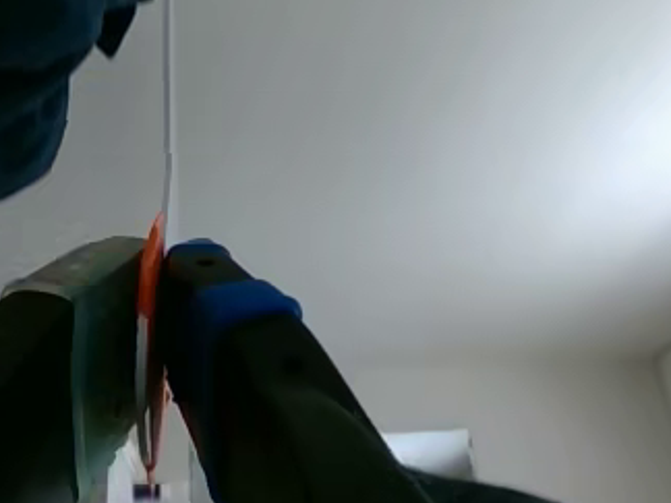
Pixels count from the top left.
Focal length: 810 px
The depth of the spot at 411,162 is 161.0 cm.
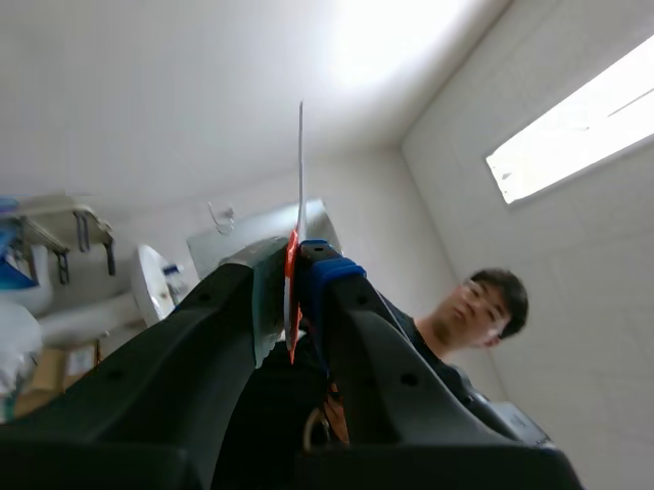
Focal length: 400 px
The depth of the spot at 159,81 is 130.2 cm.
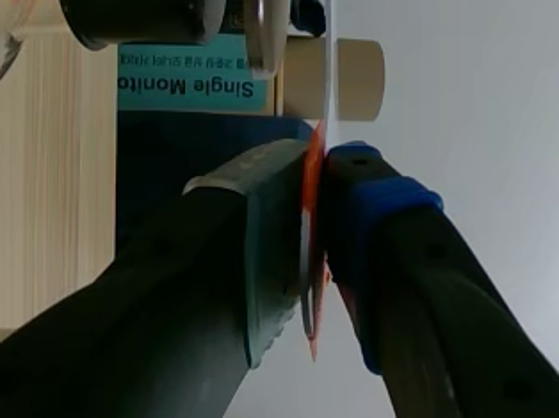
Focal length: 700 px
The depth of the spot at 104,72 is 49.4 cm.
